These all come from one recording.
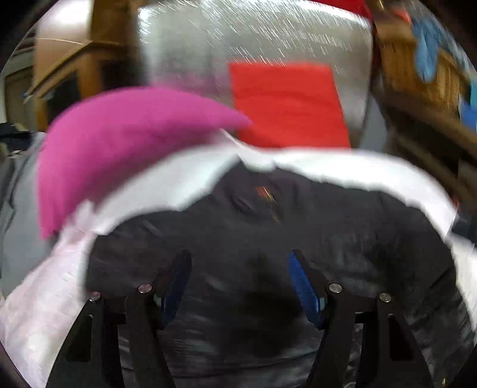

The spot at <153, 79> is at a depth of 54.5 centimetres.
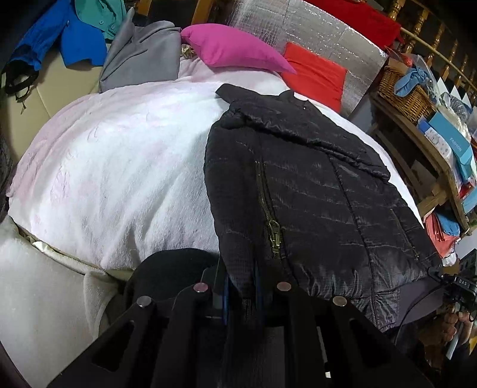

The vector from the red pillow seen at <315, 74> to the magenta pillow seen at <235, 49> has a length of 57.5 centimetres.
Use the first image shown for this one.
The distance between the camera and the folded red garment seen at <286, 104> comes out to 49.9 centimetres.
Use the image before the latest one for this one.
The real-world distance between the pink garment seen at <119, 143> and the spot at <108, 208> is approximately 14.7 centimetres.
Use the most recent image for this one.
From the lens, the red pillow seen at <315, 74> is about 72.4 centimetres away.
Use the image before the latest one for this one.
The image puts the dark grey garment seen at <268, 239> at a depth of 20.6 centimetres.
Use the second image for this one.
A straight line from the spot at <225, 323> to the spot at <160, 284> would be 9.6 centimetres long.
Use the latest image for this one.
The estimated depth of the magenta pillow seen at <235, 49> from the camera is 39.8 centimetres.
